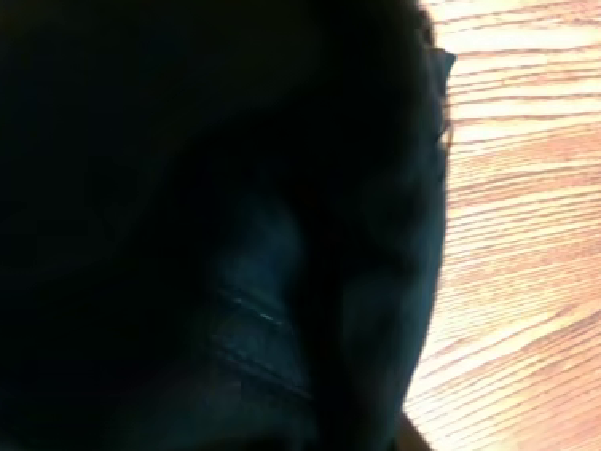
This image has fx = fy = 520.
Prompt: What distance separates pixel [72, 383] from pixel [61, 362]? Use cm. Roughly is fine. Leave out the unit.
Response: 1

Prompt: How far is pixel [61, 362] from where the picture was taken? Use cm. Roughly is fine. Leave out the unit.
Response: 22

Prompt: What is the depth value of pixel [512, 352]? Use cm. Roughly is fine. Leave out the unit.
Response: 30

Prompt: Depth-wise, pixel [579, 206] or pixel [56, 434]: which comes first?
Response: pixel [56, 434]

